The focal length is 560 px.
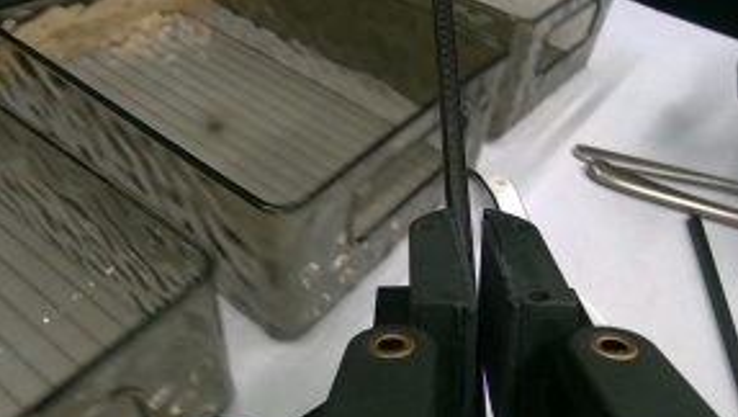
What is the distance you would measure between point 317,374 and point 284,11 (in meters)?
0.224

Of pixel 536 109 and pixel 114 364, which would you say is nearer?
pixel 114 364

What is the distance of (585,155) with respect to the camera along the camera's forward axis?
0.328 m

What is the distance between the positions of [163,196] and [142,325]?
0.087m

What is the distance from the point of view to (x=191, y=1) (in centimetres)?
40.1

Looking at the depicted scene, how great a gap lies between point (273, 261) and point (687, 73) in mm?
377

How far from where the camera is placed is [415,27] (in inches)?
11.46

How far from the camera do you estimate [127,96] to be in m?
0.335

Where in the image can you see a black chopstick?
(448,106)

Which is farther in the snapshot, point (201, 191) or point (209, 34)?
point (209, 34)

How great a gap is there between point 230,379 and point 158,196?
7.5 centimetres

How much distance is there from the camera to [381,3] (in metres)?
0.296

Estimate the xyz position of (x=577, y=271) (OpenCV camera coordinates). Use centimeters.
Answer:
(10.3, 3.1, 26.6)

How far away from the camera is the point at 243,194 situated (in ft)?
0.581

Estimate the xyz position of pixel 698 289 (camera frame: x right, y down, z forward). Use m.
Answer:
(0.164, 0.040, 0.263)

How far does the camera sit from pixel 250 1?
35.8 centimetres

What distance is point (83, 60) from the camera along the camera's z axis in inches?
14.06

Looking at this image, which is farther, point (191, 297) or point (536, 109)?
point (536, 109)
